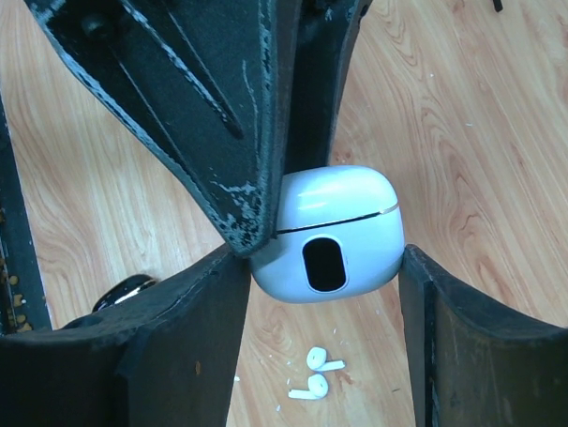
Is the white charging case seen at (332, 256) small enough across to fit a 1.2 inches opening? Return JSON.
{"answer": false}
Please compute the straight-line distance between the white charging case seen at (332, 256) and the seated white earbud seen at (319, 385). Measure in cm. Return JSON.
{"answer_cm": 23.2}
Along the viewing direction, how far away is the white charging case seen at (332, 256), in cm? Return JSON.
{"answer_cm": 12.7}
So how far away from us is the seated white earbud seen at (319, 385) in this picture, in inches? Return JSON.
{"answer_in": 12.6}
